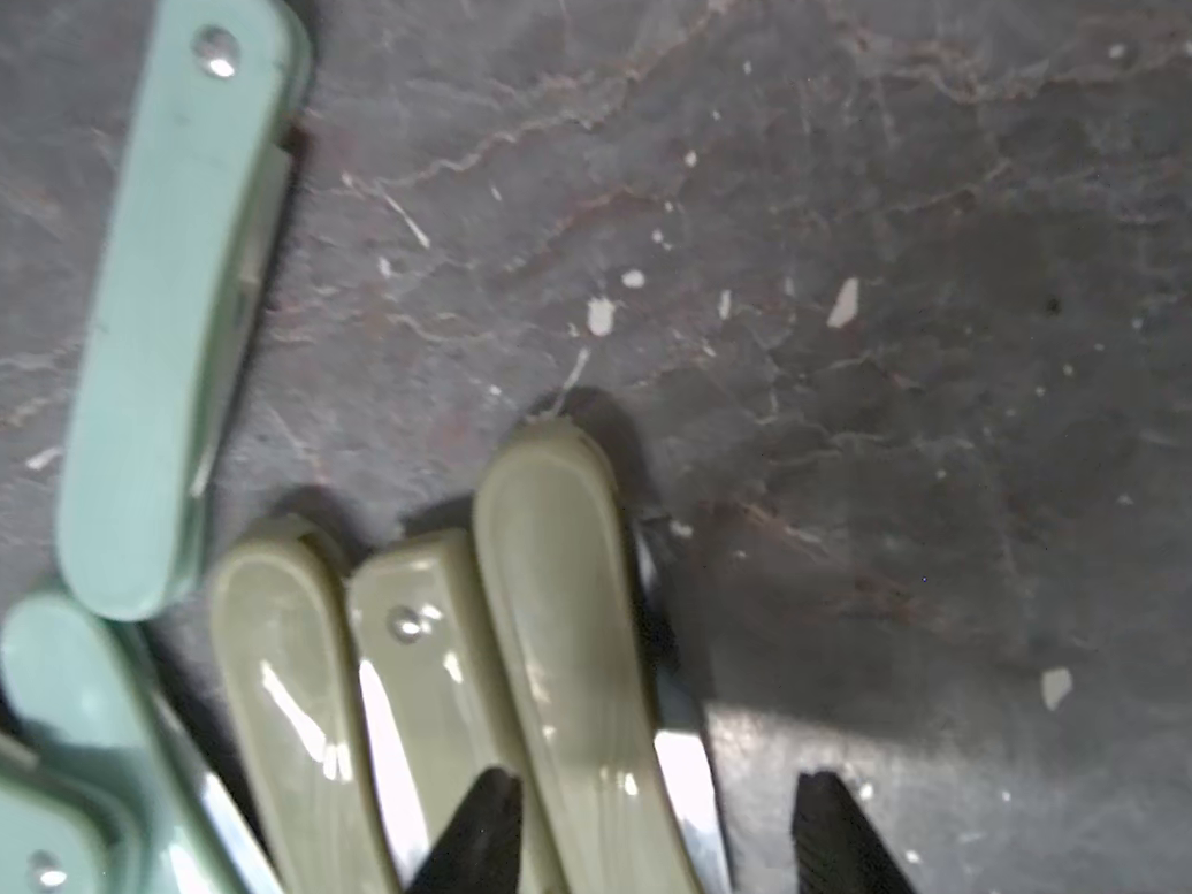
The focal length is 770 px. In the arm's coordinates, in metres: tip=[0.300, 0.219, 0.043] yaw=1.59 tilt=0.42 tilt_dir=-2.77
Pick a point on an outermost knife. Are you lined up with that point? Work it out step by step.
Outermost knife: at (572, 627)
Spot straight below the gripper: (699, 694)
Error right in the picture ≈ -0.018 m
Error up in the picture ≈ 0.012 m
Picture right, in the arm's axes = (cos(yaw), sin(yaw)) = (cos(1.59), sin(1.59)) = (-0.019, 1.000)
Picture up, in the arm's axes = (-sin(yaw), cos(yaw)) = (-1.000, -0.019)
Move = error right × picture right + error up × picture up = -0.018 × (-0.019, 1.000) + 0.012 × (-1.000, -0.019) = (-0.012, -0.018) m
Target = tip + move = (0.300, 0.219) + (-0.012, -0.018) = (0.288, 0.201) m
Length of the move = √((-0.012)² + (-0.018)²) = 0.022 m
Lined up (within 0.02 m)? 0.022 ≥ 0.02, so no
